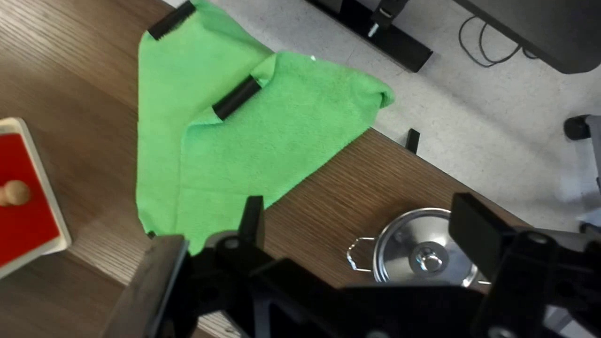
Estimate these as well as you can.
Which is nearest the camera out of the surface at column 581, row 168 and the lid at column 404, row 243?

the lid at column 404, row 243

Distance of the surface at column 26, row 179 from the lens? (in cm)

37.2 cm

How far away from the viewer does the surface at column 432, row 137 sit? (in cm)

110.6 cm

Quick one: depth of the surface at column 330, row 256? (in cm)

36.5 cm

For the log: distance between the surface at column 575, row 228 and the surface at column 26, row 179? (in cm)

143.3 cm

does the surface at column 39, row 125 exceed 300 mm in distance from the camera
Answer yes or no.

yes

